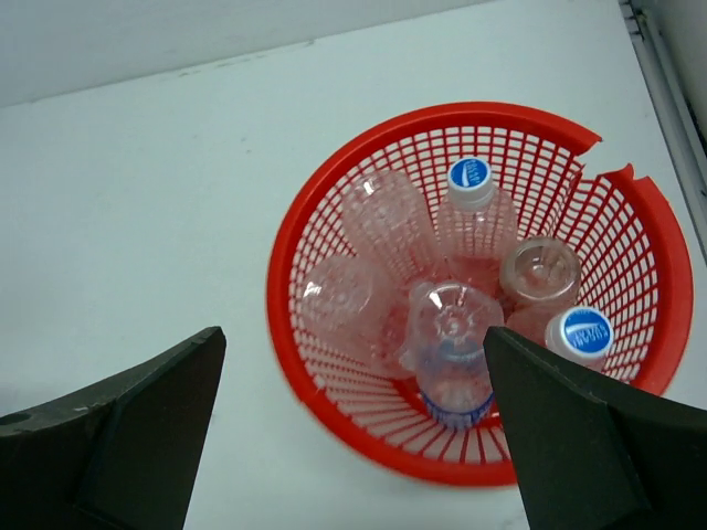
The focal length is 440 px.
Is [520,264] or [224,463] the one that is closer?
[520,264]

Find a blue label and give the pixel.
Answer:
(458, 417)

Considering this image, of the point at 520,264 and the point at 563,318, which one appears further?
the point at 520,264

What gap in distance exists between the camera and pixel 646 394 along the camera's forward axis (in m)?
0.083

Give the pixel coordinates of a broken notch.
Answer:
[602, 160]

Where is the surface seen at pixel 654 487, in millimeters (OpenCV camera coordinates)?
(44, 33, 64)

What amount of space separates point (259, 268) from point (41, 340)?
1.092 feet

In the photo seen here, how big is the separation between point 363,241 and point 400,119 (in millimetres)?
100

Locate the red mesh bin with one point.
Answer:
[331, 193]

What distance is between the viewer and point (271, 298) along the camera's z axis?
28.9 centimetres

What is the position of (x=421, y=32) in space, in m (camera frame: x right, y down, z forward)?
(0.095, -0.357, 0.653)

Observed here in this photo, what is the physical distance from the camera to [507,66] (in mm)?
588

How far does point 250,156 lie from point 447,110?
1.288 feet

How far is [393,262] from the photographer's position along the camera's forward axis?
31.2 cm

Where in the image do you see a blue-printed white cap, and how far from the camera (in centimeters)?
(471, 183), 28.5 centimeters

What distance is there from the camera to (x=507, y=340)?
0.416ft

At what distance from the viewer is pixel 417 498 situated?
412 millimetres

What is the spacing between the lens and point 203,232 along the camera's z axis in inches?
23.66

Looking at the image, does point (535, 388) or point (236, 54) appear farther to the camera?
point (236, 54)

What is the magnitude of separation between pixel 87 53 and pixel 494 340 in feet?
2.879

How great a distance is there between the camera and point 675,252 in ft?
0.792
